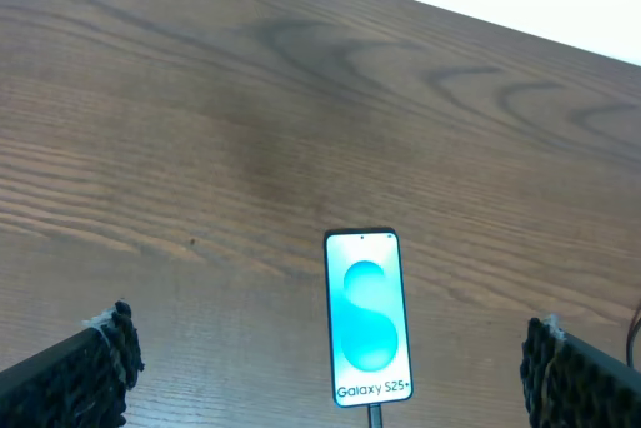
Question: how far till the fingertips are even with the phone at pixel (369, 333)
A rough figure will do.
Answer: 22cm

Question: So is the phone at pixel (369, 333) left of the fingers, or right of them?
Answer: right

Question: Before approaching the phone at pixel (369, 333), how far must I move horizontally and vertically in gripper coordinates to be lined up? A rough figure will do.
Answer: 3cm to the right; 21cm down

